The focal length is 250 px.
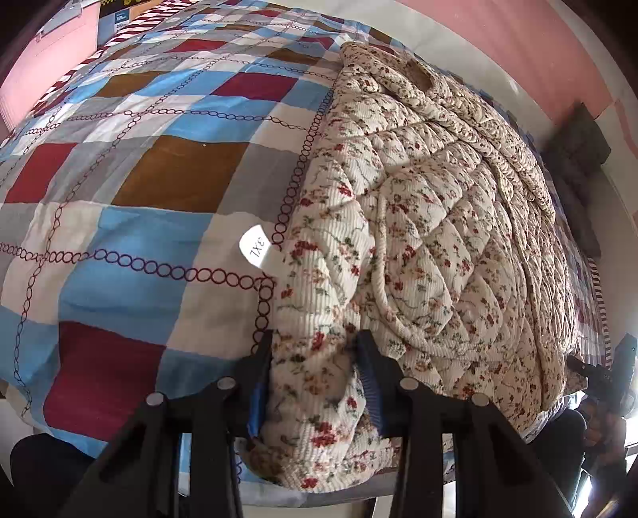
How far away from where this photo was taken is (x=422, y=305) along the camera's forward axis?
0.126m

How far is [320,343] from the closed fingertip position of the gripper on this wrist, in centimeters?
3.5

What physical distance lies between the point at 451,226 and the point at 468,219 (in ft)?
0.109

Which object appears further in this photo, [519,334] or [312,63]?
[312,63]

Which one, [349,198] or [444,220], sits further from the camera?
[444,220]

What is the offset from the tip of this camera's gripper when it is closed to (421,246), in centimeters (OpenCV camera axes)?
(6.6, -5.2, 1.2)

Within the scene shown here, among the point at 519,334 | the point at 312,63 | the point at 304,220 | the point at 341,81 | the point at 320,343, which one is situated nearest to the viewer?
the point at 320,343

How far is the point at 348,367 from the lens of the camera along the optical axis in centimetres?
9.8

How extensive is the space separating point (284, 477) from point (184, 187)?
161 mm

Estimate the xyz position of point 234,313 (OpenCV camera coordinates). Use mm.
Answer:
(-39, 19, 113)

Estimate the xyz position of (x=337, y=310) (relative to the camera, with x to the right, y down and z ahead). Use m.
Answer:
(0.009, 0.016, 0.106)

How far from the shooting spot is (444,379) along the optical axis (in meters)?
0.119

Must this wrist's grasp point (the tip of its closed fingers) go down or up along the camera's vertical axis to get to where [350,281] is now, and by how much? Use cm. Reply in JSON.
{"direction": "up", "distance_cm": 3.1}

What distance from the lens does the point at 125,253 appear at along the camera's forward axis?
102 millimetres

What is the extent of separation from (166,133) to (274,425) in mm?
205

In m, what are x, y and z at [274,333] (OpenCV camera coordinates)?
(-0.018, 0.026, 0.102)

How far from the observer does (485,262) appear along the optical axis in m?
0.159

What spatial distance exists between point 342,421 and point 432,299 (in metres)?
0.084

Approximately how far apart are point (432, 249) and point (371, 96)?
0.617ft

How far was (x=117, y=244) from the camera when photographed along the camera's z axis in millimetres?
102

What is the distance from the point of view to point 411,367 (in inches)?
4.54

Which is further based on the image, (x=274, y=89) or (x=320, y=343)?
(x=274, y=89)

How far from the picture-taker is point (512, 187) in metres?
0.296

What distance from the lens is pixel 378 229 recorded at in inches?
5.47

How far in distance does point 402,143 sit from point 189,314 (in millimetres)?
225

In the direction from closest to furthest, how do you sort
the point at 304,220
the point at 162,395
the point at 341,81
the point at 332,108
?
the point at 162,395
the point at 304,220
the point at 332,108
the point at 341,81

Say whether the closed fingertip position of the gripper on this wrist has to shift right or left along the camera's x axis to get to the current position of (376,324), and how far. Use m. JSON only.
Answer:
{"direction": "right", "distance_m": 0.030}
